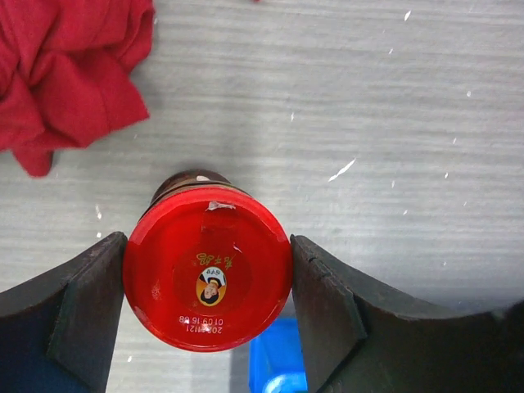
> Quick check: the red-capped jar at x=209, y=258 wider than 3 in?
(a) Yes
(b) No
b
